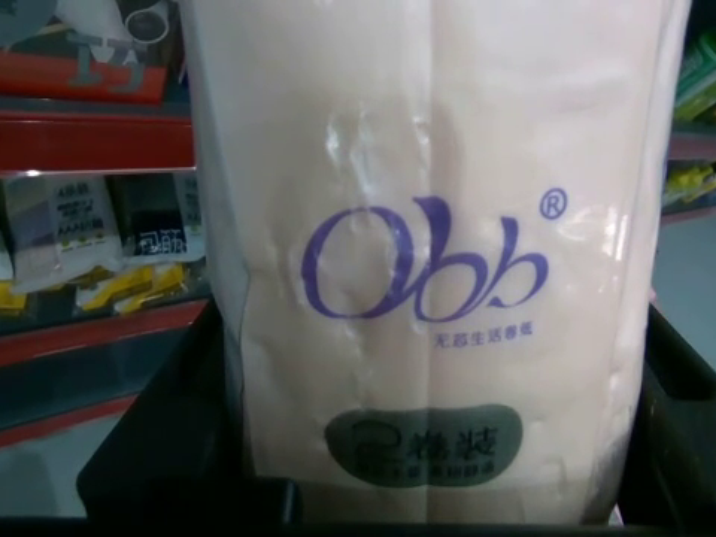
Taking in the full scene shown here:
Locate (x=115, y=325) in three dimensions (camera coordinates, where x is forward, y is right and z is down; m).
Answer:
(0.642, -0.313, 0.075)

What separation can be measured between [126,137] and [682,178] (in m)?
1.316

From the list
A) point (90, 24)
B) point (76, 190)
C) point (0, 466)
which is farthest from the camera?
point (0, 466)

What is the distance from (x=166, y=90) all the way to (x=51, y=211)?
39.0 centimetres

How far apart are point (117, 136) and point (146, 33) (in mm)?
67

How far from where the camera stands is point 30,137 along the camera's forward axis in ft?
0.882

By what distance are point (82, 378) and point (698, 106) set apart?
1.187 m

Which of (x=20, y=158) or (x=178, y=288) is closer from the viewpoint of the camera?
(x=20, y=158)

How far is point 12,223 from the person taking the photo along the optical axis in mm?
594

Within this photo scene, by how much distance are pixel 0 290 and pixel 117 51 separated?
454 millimetres

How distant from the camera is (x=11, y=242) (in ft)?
1.924

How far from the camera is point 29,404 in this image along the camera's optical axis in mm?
886

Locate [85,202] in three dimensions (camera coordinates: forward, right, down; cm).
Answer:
(59.8, -32.7, -8.0)

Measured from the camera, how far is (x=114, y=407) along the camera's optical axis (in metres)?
0.960

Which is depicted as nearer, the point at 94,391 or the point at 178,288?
the point at 178,288

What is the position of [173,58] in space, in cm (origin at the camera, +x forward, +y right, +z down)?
(27.7, -10.3, -11.7)

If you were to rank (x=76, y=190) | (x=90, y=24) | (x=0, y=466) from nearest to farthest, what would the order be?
(x=90, y=24)
(x=76, y=190)
(x=0, y=466)

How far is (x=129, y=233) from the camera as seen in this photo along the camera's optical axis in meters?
0.597

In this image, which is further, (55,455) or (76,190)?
(55,455)

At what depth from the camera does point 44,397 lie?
2.945ft

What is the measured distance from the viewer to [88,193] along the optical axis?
0.602 meters

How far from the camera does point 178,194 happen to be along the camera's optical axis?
62.8 centimetres

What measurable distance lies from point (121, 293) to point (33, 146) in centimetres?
38.2
